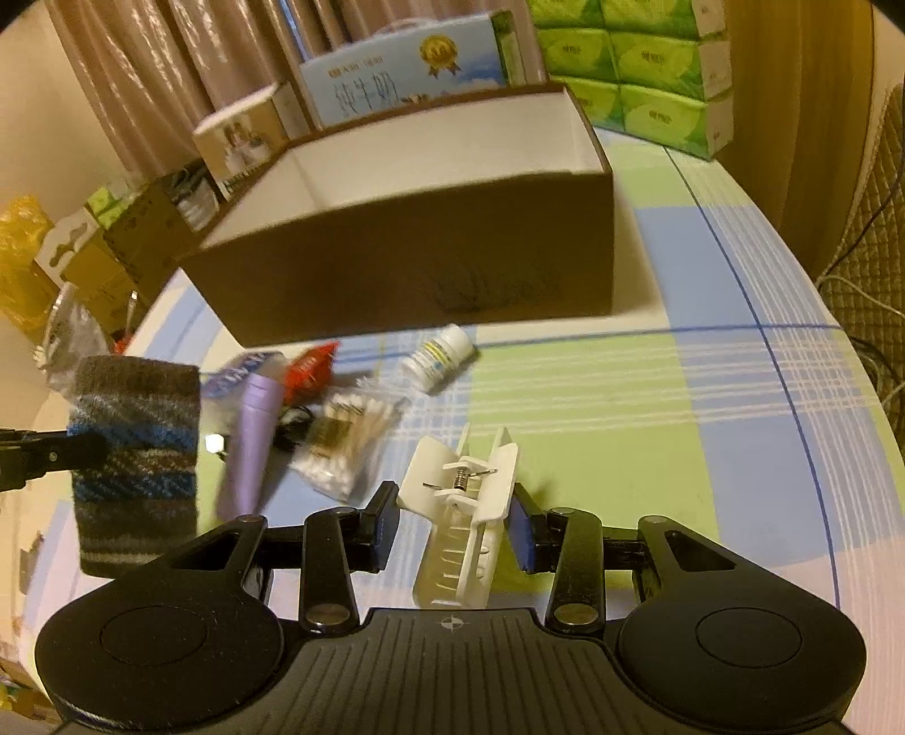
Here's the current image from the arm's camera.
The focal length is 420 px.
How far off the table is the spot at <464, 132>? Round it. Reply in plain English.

It's 7 cm up.

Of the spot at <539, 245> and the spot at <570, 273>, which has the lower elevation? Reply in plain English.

It's the spot at <570, 273>.

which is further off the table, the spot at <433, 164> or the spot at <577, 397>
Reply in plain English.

It's the spot at <433, 164>.

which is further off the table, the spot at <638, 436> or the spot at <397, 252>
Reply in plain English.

It's the spot at <397, 252>.

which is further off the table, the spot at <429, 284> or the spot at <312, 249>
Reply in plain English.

The spot at <312, 249> is higher.

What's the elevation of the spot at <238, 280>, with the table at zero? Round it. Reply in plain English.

Its height is 8 cm.

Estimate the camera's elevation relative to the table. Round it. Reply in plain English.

It's 23 cm up.

